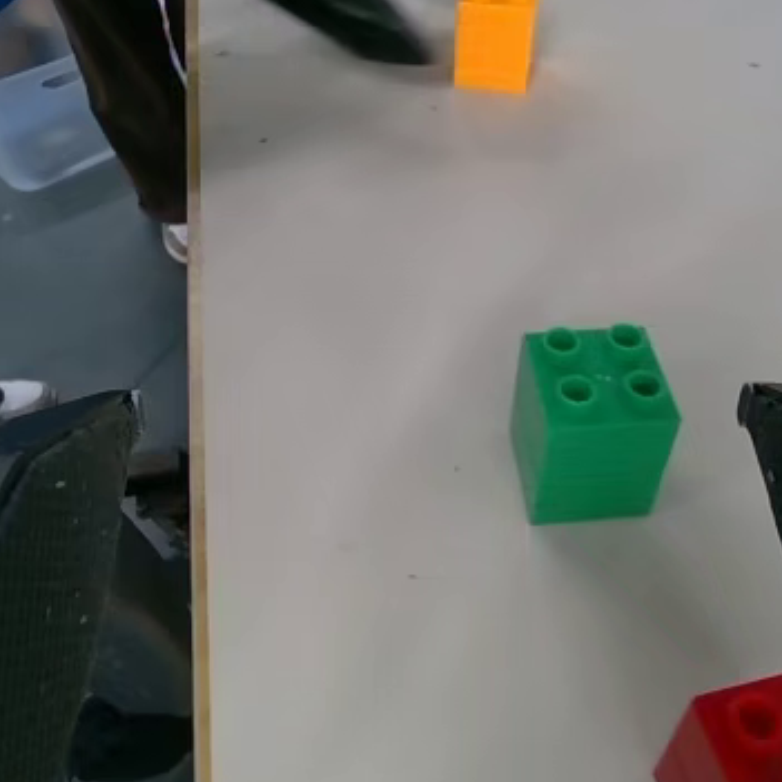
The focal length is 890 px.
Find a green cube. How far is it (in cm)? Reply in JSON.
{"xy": [593, 424], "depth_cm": 19.8}
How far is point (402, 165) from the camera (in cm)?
33.3
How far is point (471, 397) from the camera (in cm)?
25.4
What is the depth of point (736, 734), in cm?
14.7
